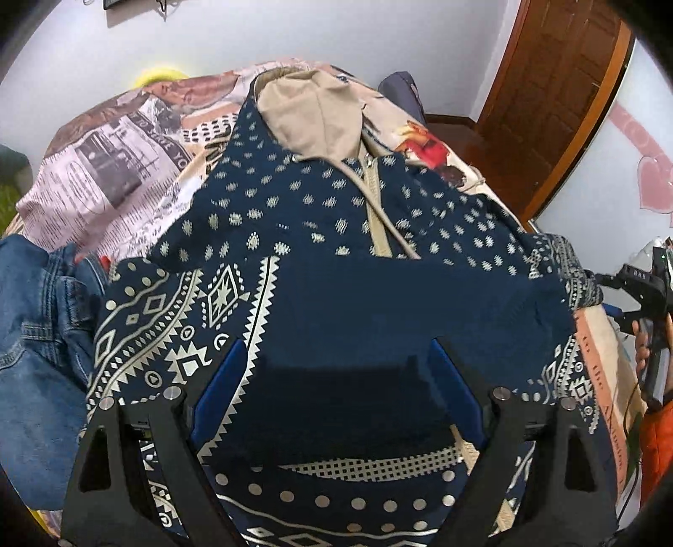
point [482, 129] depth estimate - 155.4 centimetres
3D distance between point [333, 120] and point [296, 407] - 26.6 centimetres
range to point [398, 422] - 13.3 centimetres
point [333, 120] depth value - 24.5 centimetres
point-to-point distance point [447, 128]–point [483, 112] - 37.0 centimetres
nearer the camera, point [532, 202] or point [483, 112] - point [532, 202]
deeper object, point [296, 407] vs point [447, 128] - point [447, 128]
